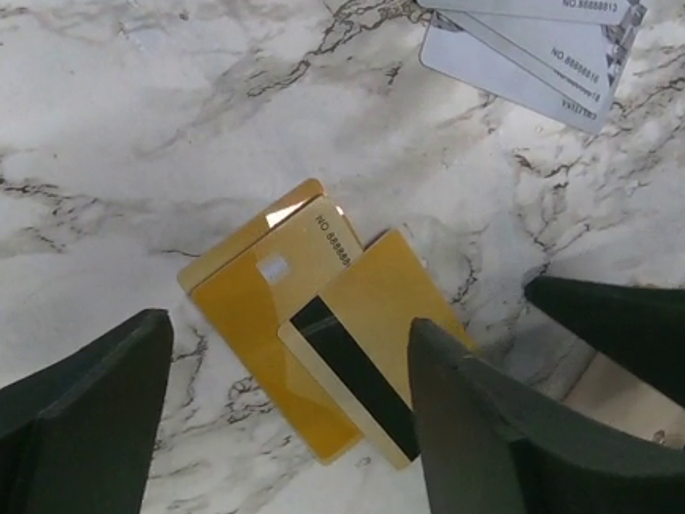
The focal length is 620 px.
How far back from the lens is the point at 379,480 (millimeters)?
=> 244
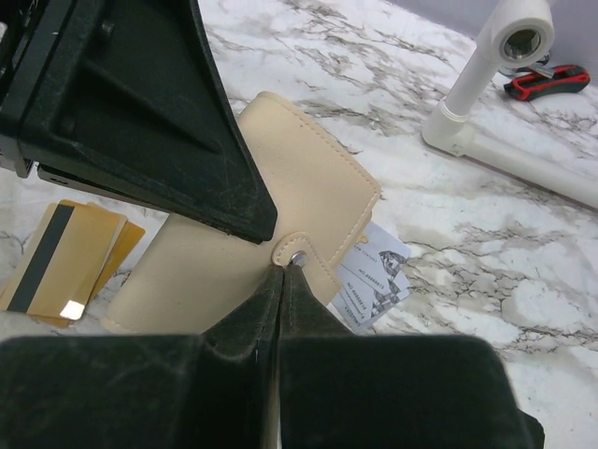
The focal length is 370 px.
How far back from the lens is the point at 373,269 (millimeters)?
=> 310
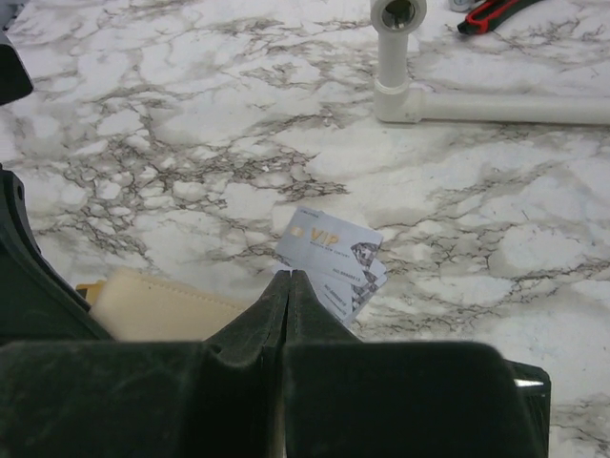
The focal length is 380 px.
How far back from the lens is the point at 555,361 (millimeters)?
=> 279
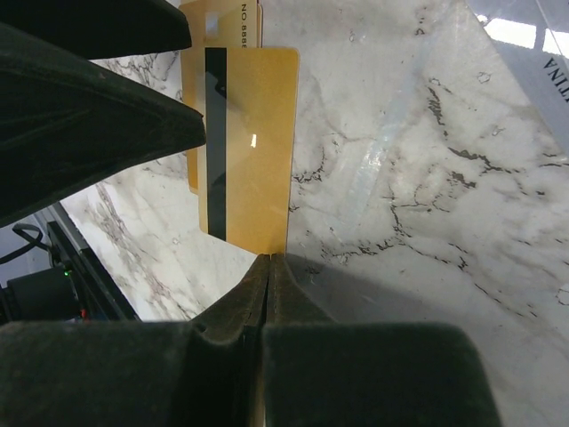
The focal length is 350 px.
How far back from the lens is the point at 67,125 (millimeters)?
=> 97
